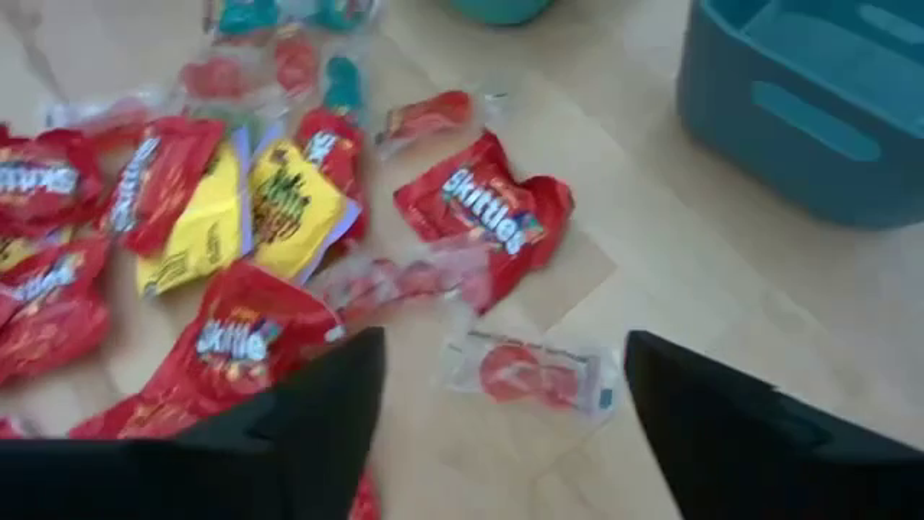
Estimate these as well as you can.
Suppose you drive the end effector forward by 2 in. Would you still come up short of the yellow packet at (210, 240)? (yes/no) Yes.
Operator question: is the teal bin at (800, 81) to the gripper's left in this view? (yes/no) No.
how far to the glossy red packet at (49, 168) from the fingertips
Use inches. 11.8 in.
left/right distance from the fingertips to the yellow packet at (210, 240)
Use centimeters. 14.1 cm to the left.
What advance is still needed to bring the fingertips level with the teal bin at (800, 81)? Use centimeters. 7.5 cm.
